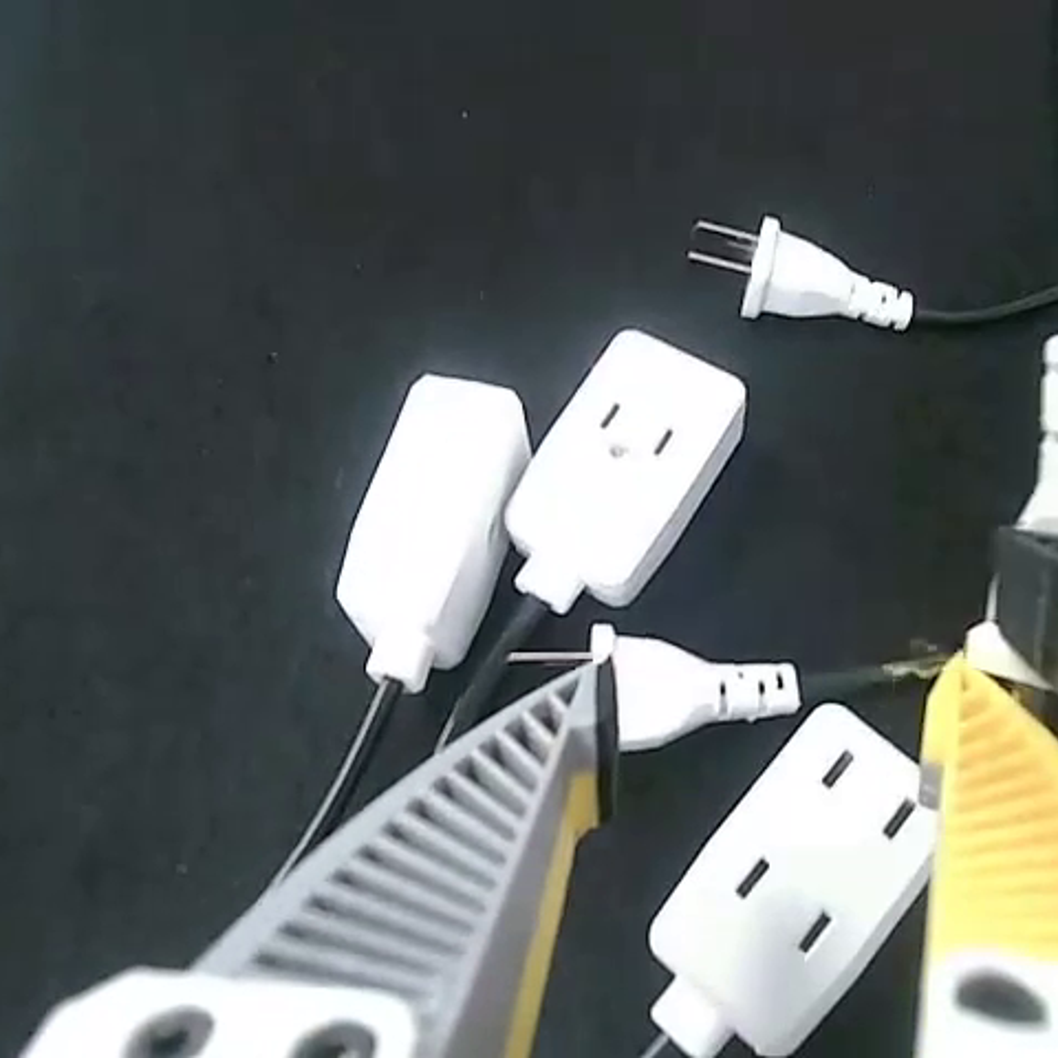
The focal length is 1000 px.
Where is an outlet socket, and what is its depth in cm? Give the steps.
Pixel: (801, 893)
Edges: (710, 840), (869, 962)
Size in pixels = sqrt((869 - 710)^2 + (962 - 840)^2) = 200 px
Real size: about 3.1 cm
Distance = focal length * real size / size in pixels = 1000 * 3.1 / 200 = 15.5 cm
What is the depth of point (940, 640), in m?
0.20
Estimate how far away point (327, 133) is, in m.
0.26
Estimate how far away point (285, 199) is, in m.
0.25
